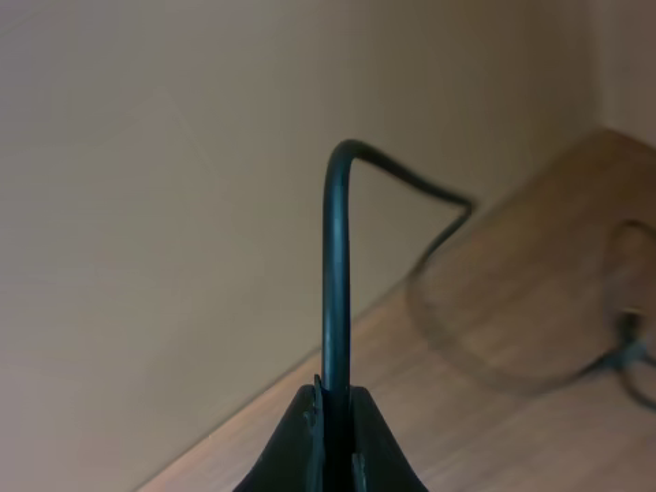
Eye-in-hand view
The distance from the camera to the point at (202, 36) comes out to 388 mm.
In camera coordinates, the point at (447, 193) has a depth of 619 mm.
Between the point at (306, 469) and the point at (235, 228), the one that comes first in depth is the point at (306, 469).
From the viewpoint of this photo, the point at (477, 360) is 569 mm away.
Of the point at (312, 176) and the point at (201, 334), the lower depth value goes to the point at (312, 176).
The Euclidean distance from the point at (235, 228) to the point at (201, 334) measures 171 mm.
